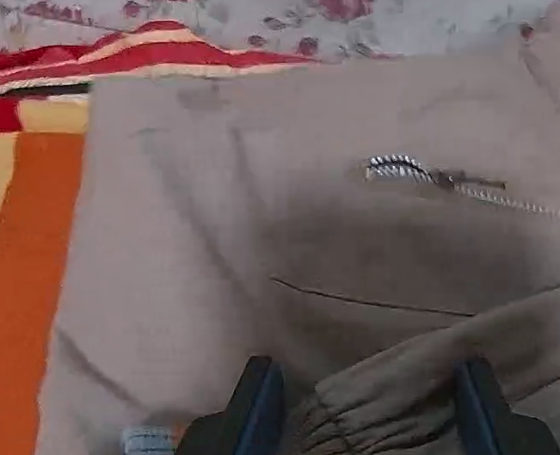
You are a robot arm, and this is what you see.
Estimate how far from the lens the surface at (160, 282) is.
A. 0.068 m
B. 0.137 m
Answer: B
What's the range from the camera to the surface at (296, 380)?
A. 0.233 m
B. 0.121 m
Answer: B
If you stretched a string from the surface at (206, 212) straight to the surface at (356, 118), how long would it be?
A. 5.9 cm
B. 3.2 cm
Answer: A
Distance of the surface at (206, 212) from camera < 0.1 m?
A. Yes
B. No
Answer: B
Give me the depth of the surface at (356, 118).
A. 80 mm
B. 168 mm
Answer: B
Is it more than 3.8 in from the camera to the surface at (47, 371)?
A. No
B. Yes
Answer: B
